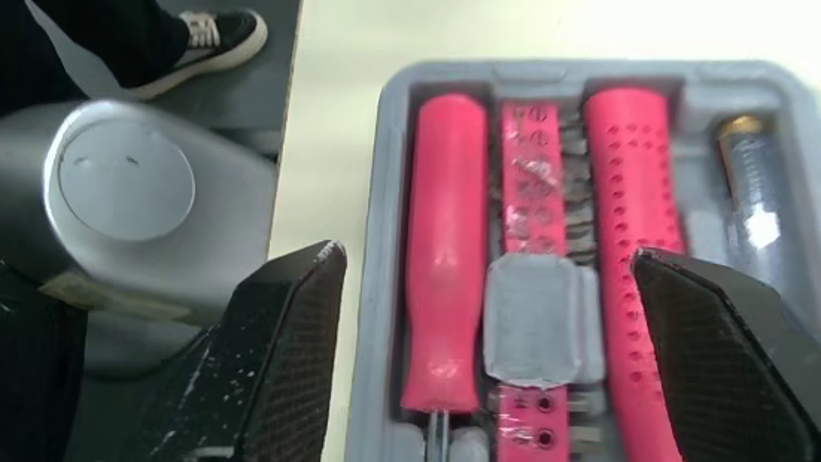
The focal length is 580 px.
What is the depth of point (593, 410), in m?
0.141
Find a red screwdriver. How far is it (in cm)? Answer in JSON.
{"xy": [443, 307], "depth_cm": 13.9}
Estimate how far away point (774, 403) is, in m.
0.061
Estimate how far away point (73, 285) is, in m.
0.241
